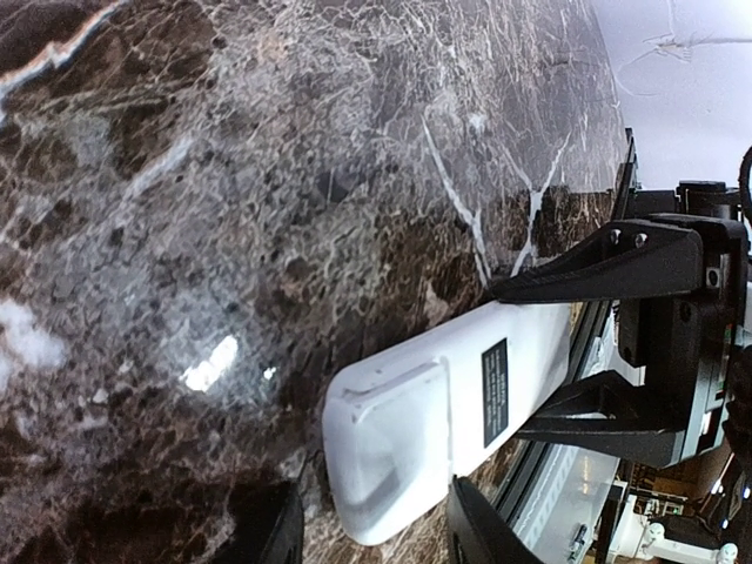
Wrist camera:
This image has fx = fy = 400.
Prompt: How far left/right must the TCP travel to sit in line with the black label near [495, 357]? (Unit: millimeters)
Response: 40 millimeters to the right

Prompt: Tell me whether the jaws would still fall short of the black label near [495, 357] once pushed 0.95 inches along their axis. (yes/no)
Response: yes

